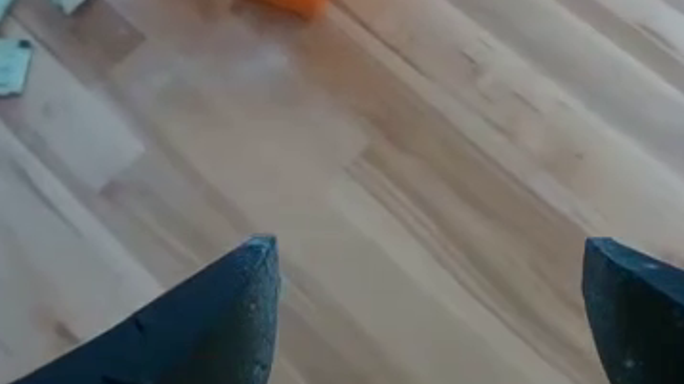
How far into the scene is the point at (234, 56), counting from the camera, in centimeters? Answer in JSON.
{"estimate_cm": 35.0}
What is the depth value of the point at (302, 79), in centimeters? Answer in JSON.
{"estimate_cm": 34.4}
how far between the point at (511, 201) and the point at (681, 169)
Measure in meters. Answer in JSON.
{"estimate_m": 0.094}
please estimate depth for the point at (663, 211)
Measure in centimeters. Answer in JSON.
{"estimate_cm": 31.4}
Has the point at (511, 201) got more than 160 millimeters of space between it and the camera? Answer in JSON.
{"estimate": true}
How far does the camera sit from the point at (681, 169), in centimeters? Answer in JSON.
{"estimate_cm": 31.9}
